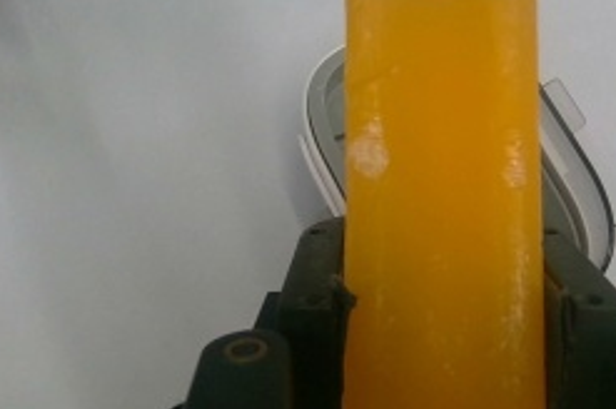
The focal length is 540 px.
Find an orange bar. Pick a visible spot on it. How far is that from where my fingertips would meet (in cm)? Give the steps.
Where the fingertips would meet: at (426, 263), depth: about 11.2 cm
Orange bar: at (445, 362), depth: about 8.1 cm
Forward = object depth - fingertip depth = 8.1 - 11.2 = -3.1 cm
Right of the fingertips: about 0.0 cm
Down from the fingertips: about 1.3 cm
Total distance = sqrt(forward^2 + right^2 + down^2) = sqrt((-3.1)^2 + 0.0^2 + 1.3^2) = 3.4 cm
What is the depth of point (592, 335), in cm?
7.6
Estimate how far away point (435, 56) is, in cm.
8.6
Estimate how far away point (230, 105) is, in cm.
24.9
